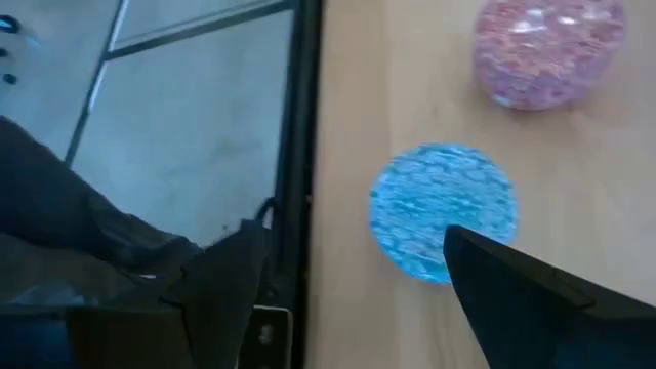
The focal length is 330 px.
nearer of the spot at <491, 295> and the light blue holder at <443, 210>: spot at <491, 295>
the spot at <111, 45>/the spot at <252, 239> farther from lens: spot at <111, 45>
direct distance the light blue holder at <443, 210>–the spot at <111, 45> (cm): 236.7
